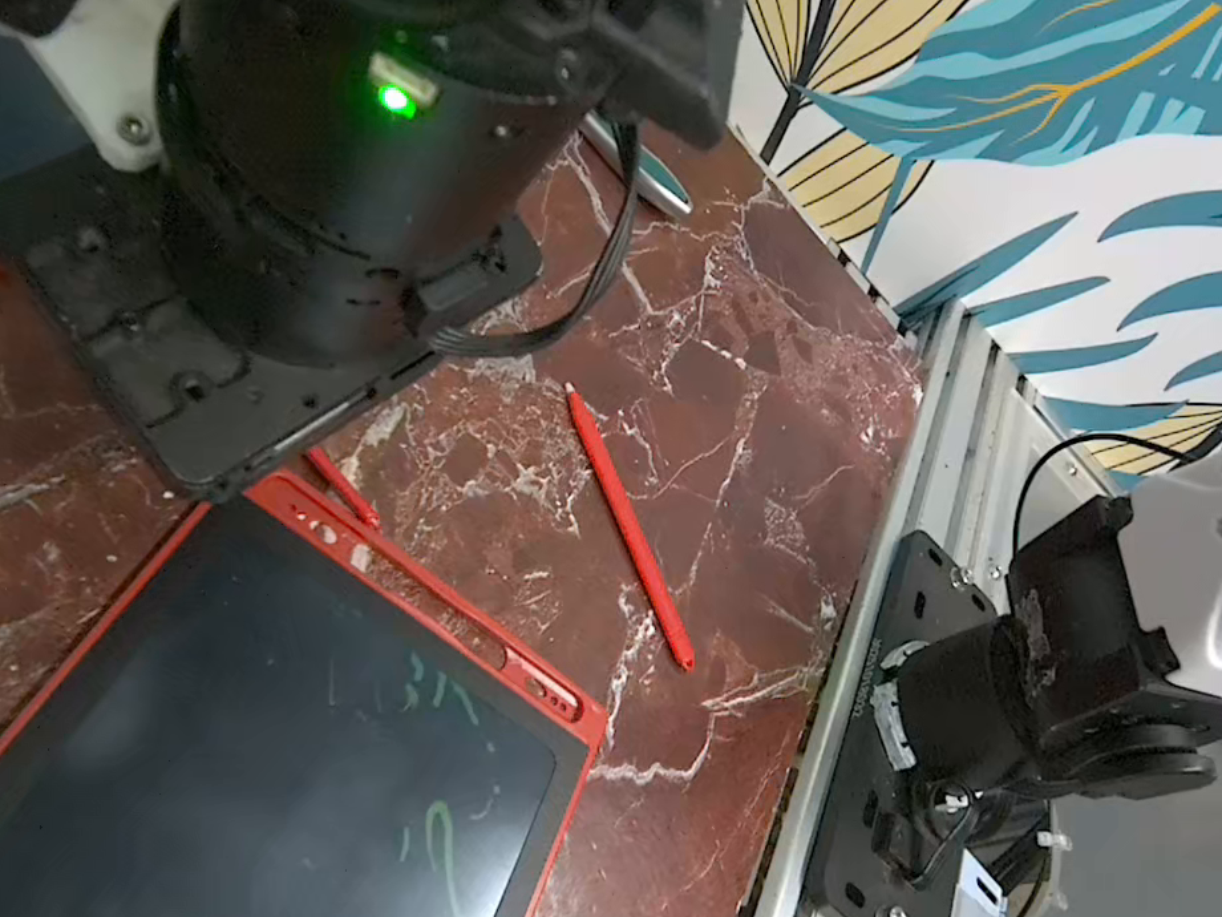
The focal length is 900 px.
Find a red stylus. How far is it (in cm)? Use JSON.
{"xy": [585, 424], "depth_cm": 36.2}
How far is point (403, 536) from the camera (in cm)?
29.7
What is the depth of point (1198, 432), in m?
0.616
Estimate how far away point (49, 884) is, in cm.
20.6
